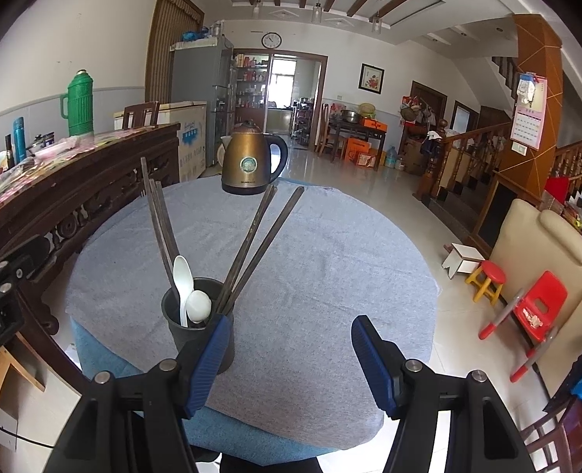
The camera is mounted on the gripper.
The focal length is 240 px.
> Estimate the true distance between the bronze kettle @ (251, 159) and the grey cloth @ (323, 260). [cm] Tell me briefly.
~39 centimetres
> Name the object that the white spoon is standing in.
a dark grey pot
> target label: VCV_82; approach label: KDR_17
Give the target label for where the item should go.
VCV_82
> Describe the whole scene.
A table with a blue-grey cover stands in a bright room with a pale, shiny floor, and it holds a kettle and a dark pot of utensils. A wooden staircase and a small red chair are on the right, while a dark wooden piece of furniture with a green flask on top is on the left. Black gripper fingers show along the bottom edge.
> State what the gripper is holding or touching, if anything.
The gripper does not appear to be holding anything.
